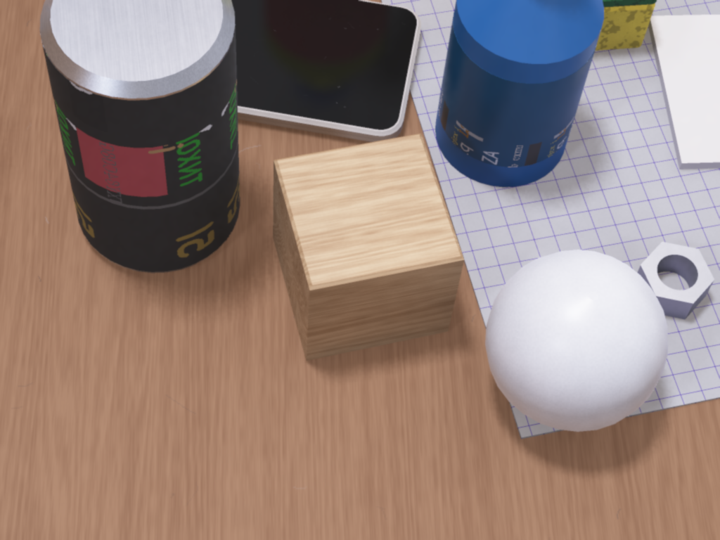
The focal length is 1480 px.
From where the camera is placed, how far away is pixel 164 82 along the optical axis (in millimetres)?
487

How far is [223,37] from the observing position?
49.8cm

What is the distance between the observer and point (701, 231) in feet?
2.01

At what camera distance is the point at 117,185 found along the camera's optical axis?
532mm

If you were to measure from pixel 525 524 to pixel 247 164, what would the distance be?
0.624ft

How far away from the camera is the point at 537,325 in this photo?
0.52 m

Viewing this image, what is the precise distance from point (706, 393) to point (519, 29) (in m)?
0.16

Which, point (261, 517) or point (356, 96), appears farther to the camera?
point (356, 96)

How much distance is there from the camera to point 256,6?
2.128ft

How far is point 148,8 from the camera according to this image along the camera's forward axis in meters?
0.50

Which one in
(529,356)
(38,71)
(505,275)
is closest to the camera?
(529,356)

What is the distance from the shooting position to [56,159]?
24.15 inches

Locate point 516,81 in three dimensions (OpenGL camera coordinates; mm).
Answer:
(59, 71, -556)

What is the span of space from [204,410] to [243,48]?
168mm

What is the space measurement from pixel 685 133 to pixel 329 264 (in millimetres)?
190

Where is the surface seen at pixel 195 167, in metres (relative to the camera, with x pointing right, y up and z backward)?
(-0.059, 0.037, -0.531)

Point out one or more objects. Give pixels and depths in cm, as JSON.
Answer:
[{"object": "ball", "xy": [576, 340], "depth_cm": 51.1}, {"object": "block", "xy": [365, 245], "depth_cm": 53.3}]

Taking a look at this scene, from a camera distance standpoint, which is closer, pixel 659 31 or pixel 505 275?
pixel 505 275
